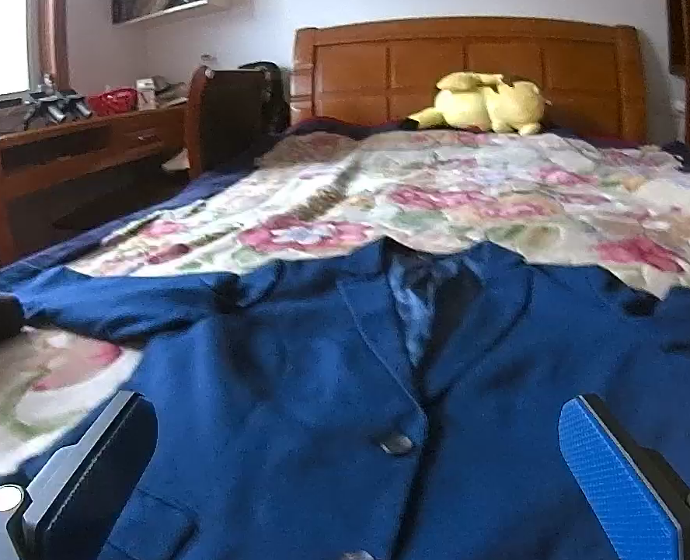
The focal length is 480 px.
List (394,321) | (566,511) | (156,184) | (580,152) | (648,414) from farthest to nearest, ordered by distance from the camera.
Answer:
(156,184) > (580,152) > (394,321) > (648,414) > (566,511)

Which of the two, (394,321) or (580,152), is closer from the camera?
(394,321)

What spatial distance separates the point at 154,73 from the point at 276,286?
2020mm

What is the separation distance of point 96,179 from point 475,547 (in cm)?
170.0

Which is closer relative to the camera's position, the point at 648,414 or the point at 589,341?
the point at 648,414

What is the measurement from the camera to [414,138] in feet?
4.872

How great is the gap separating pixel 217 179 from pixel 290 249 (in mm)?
669

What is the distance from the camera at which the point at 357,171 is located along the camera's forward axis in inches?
50.50

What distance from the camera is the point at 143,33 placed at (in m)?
1.963

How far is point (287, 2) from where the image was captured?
1.796m

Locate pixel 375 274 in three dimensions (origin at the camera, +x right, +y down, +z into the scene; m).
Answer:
(0.036, -0.006, 0.561)

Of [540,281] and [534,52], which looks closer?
[540,281]

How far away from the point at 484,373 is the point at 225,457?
208mm

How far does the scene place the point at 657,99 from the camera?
1.509 m

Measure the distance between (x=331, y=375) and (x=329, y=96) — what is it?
64.64 inches

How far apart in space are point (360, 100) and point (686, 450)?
174.2 centimetres

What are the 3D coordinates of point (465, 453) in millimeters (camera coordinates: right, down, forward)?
(76, 111, 289)

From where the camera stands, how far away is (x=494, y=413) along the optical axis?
32.3 centimetres

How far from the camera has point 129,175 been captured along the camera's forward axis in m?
1.648

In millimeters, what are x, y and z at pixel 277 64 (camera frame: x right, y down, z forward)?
(-292, -913, 1906)

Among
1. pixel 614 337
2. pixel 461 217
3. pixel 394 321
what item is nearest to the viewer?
pixel 614 337

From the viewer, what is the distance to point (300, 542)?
22.3 cm

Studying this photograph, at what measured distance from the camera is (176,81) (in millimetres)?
2055
